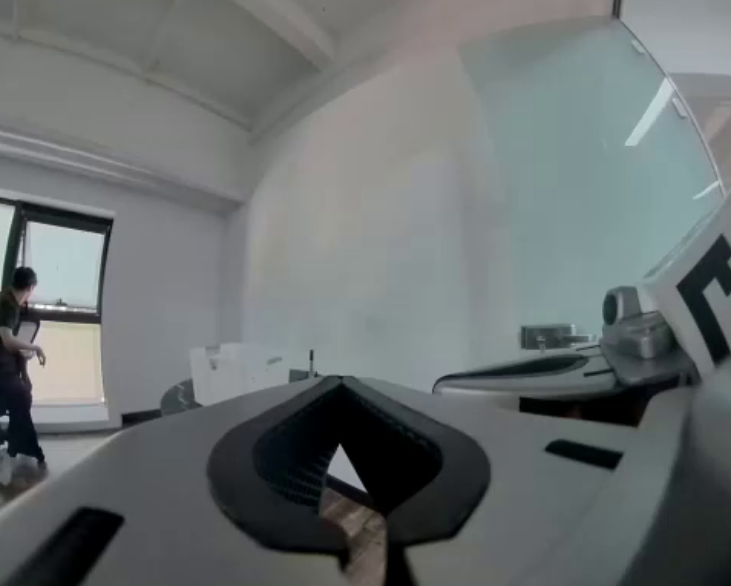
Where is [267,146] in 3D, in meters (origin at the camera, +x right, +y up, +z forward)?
(-0.841, 1.270, 1.652)

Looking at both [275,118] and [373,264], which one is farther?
[275,118]

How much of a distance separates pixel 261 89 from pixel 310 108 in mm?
859

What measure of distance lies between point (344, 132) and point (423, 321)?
3.851ft

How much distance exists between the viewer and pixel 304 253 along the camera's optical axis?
1.36 metres

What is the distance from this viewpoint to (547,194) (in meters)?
0.72

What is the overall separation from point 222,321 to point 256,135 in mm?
1971

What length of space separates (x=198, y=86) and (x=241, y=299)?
227.0 cm

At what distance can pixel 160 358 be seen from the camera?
156.5 centimetres

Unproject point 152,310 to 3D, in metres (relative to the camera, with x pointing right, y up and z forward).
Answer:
(-1.792, -0.209, 1.508)

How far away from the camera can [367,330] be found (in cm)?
113.2

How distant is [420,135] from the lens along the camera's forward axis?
958 millimetres

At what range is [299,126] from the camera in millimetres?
1430

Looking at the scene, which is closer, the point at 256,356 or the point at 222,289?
the point at 256,356

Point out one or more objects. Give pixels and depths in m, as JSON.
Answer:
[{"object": "basket", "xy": [242, 367], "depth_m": 0.655}]

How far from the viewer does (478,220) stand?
0.86m

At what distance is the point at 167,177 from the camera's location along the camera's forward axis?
1.20m

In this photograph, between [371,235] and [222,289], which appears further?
[222,289]
